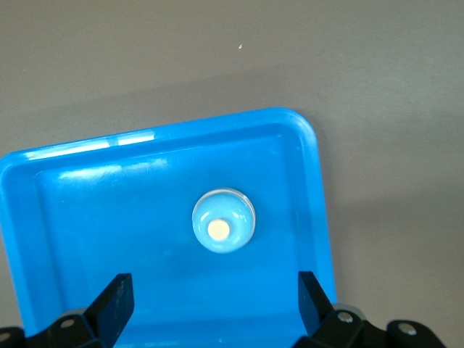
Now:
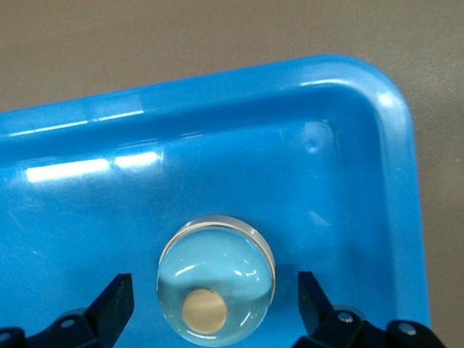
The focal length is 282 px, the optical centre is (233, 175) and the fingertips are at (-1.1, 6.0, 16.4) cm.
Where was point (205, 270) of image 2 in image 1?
[218, 213]
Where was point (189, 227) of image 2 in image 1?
[208, 193]
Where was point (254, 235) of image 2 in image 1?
[243, 198]
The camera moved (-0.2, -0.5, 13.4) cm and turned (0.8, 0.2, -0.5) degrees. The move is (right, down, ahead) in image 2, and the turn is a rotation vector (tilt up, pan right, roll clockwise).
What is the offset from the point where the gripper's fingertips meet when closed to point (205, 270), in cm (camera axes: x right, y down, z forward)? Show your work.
In image 1: (218, 213)
Lens distortion: small
With the camera's turn undone = (218, 213) rotated by (-0.8, -0.2, 0.5) degrees = (217, 217)
Parallax in y = 217 − 270 = -53 px
Pixels from centre = 217 − 175 = 42 px
Depth = (focal length × move down − pixels from centre × move ahead) / parallax = (282 × (-0.5) − 42 × 13.4) / (-53) = (-141 − 562.8) / (-53) = -703.8 / (-53) = 13.3 cm
Right of the camera = (x − centre x) × depth / focal length = (205 − 233) × 13.3 / 282 = -1.3 cm
Down from the camera = (y − centre y) × depth / focal length = (270 − 175) × 13.3 / 282 = 4.5 cm
Offset = (right, down, depth) − fingertips = (-1.3, 4.5, 13.3) − (-1.1, 6.0, 16.4) = (-0.2, -1.5, -3.1) cm
If I closed now, would that point be between the fingertips? maybe
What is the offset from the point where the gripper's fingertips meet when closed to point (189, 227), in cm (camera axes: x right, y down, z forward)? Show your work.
In image 1: (208, 193)
Lens distortion: small
With the camera's turn undone = (208, 193) rotated by (-0.8, -0.2, 0.5) degrees = (207, 197)
Parallax in y = 197 − 227 = -30 px
Pixels from centre = 197 − 175 = 22 px
Depth = (focal length × move down − pixels from centre × move ahead) / parallax = (282 × (-0.5) − 22 × 13.4) / (-30) = (-141 − 294.8) / (-30) = -435.8 / (-30) = 14.5 cm
Right of the camera = (x − centre x) × depth / focal length = (189 − 233) × 14.5 / 282 = -2.3 cm
Down from the camera = (y − centre y) × depth / focal length = (227 − 175) × 14.5 / 282 = 2.7 cm
Offset = (right, down, depth) − fingertips = (-2.3, 2.7, 14.5) − (-1.1, 6.0, 16.4) = (-1.2, -3.3, -1.9) cm
If I closed now, would that point be between the fingertips? no
